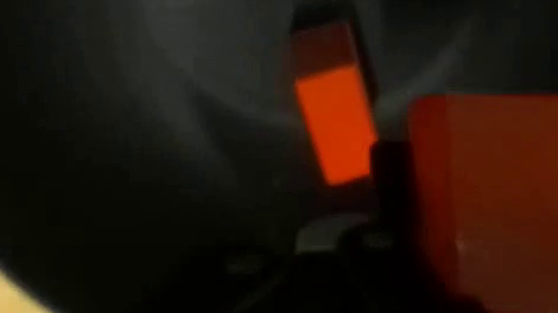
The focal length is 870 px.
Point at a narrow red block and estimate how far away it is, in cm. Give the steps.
Pixel: (336, 125)
Edge pixels: (315, 30), (352, 183)
Size in the image = √((352 - 315)² + (183 - 30)²) = 157 px
True size ≈ 4.2 cm
Distance from the camera = focal length × true size / size in the image = 870 × 4.2 / 157 = 23.3 cm
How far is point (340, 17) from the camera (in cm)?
23.9
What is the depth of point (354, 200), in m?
0.254
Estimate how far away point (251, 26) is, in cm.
23.7
